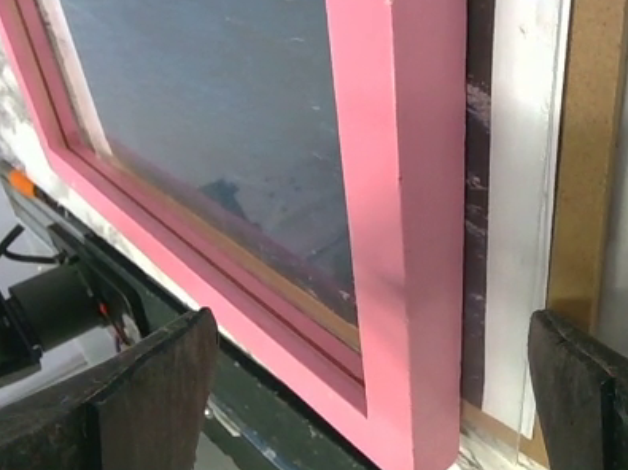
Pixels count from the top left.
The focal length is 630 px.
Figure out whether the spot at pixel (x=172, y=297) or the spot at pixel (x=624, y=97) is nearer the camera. spot at pixel (x=624, y=97)
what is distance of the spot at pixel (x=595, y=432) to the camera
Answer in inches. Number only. 3.6
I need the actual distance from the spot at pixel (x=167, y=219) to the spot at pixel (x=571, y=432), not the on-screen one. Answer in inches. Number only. 9.7
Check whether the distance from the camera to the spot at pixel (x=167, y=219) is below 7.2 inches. no
